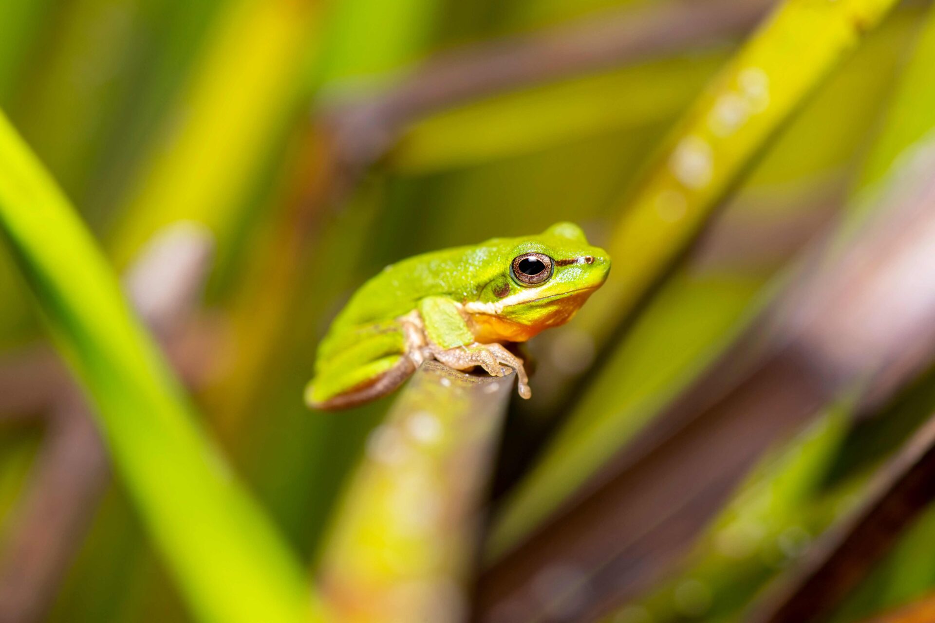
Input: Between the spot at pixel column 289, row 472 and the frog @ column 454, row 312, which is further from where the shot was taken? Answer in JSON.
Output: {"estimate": "spot at pixel column 289, row 472"}
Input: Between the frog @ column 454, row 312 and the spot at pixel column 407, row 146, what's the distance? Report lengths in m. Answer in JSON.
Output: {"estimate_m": 0.02}
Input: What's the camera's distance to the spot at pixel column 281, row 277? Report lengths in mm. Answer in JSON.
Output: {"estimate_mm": 92}
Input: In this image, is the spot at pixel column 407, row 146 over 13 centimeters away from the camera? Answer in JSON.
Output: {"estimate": false}
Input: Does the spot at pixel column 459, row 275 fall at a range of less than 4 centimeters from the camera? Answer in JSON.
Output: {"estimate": false}
